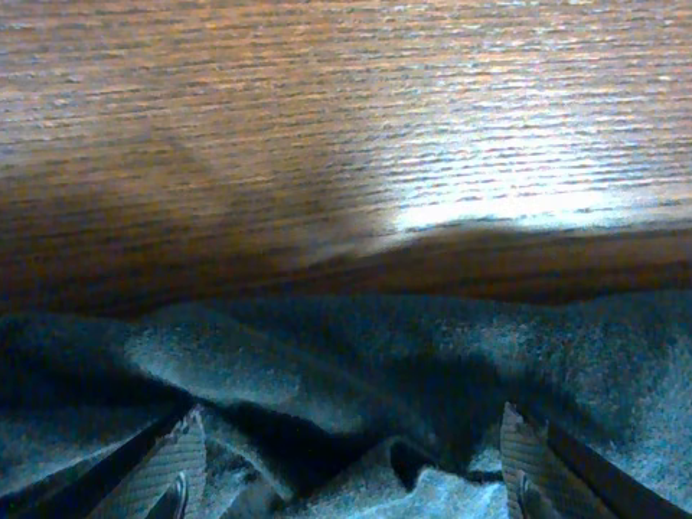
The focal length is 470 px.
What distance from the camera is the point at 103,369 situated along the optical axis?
0.312ft

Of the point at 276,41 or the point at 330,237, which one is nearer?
the point at 276,41

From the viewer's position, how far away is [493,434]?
11.1 cm

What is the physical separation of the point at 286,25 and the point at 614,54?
74 mm

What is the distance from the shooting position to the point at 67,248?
0.342 feet

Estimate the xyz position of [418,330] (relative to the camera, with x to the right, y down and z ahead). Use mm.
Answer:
(17, 16, 106)

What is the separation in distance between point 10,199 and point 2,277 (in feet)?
0.062

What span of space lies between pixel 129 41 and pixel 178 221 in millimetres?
37

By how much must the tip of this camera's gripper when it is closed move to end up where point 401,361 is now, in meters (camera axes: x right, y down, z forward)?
(0.011, -0.011, 0.011)

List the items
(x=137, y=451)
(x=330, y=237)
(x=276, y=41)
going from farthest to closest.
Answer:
(x=330, y=237) → (x=276, y=41) → (x=137, y=451)

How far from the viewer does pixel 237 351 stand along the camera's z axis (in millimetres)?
96

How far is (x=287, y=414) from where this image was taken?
0.101 meters

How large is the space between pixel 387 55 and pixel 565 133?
4.8 centimetres

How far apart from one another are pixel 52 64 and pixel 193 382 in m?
0.067

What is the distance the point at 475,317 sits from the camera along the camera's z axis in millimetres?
108

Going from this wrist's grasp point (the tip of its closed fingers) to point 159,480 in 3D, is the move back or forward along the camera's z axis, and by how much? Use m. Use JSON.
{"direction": "back", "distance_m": 0.021}

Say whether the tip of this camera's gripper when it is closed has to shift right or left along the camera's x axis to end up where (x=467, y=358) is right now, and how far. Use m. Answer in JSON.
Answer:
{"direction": "right", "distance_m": 0.027}

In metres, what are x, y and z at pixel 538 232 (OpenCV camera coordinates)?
(0.050, -0.007, 0.120)

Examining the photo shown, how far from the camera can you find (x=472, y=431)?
11.0 cm

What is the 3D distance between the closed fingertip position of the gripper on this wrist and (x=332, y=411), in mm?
8

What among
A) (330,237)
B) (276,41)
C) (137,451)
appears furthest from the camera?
(330,237)

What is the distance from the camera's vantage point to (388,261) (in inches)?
4.64

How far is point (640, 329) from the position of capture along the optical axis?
11.2 cm

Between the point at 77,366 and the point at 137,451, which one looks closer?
the point at 137,451

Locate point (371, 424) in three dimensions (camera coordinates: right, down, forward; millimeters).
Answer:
(6, 37, 104)
